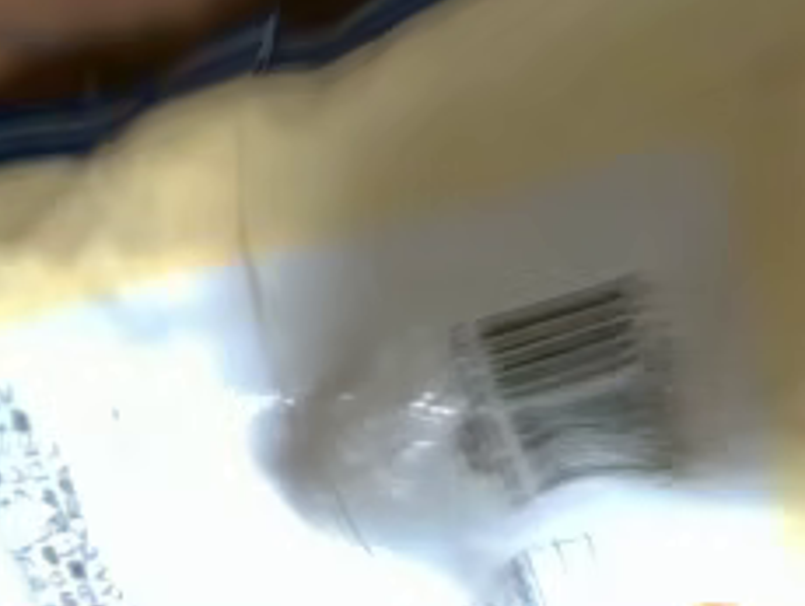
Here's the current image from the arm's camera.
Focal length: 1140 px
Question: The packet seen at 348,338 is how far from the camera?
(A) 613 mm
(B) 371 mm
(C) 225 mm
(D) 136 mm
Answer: D

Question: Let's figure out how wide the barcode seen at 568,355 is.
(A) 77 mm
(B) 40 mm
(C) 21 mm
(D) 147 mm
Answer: C

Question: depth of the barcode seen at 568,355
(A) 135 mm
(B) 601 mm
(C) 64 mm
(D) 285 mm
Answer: A

